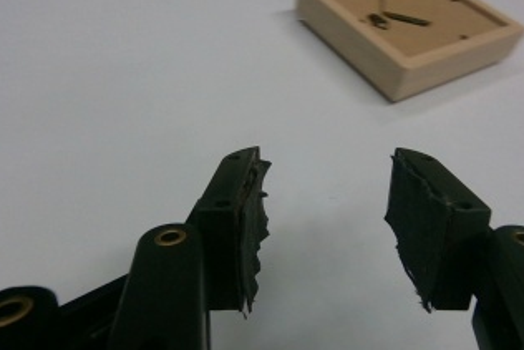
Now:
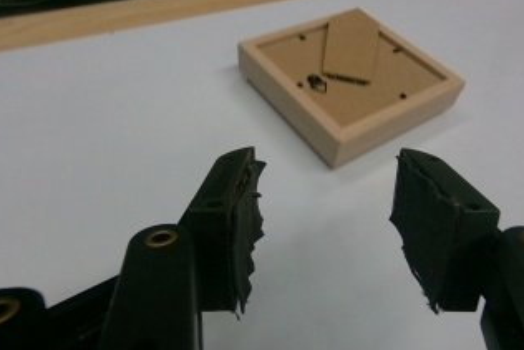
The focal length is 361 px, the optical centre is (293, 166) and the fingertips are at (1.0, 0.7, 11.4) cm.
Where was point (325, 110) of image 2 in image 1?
[389, 42]
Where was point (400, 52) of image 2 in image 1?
[458, 1]
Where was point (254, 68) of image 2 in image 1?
[314, 7]
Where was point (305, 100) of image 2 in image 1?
[369, 33]
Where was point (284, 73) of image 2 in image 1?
[346, 10]
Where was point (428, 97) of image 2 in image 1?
[489, 39]
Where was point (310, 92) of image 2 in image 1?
[373, 27]
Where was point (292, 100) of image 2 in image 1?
[356, 33]
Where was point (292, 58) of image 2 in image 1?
out of view
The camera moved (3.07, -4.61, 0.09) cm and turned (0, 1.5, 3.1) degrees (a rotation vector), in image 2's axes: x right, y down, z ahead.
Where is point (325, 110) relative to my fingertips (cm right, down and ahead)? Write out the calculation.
Match in image 1: (389, 42)
Lens distortion: small
Corrected for the turn = (389, 42) rotated by (0, -1.5, -3.1) degrees = (372, 38)
Shift in y = 38 − 110 = -72 px
Pixels from centre = 38 − 166 = -128 px
Depth = (focal length × move down − pixels from centre × move ahead) / shift = (361 × (-4.61) − (-128) × 0.09) / (-72) = (-1664.21 − (-11.52)) / (-72) = -1652.69 / (-72) = 23.0 cm
Right of the camera = (x − centre x) × depth / focal length = (325 − 293) × 23.0 / 361 = 2.0 cm
Down from the camera = (y − centre y) × depth / focal length = (110 − 166) × 23.0 / 361 = -3.6 cm
From the fingertips = (right, down, depth) − fingertips = (2.0, -3.6, 23.0) − (1.0, 0.7, 11.4) = (1.0, -4.3, 11.6) cm
If I closed now, would that point be between the fingertips? no
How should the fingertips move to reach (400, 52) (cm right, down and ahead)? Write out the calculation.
Match in image 1: (458, 1)
Lens distortion: small
Corrected for the turn = (458, 1) rotated by (0, -1.5, -3.1) degrees = (438, -5)
Shift in y = -5 − 52 = -57 px
Pixels from centre = -5 − 166 = -171 px
Depth = (focal length × move down − pixels from centre × move ahead) / shift = (361 × (-4.61) − (-171) × 0.09) / (-57) = (-1664.21 − (-15.39)) / (-57) = -1648.82 / (-57) = 28.9 cm
Right of the camera = (x − centre x) × depth / focal length = (400 − 293) × 28.9 / 361 = 8.6 cm
Down from the camera = (y − centre y) × depth / focal length = (52 − 166) × 28.9 / 361 = -9.1 cm
From the fingertips = (right, down, depth) − fingertips = (8.6, -9.1, 28.9) − (1.0, 0.7, 11.4) = (7.6, -9.8, 17.5) cm
If I closed now, would that point be between the fingertips? no
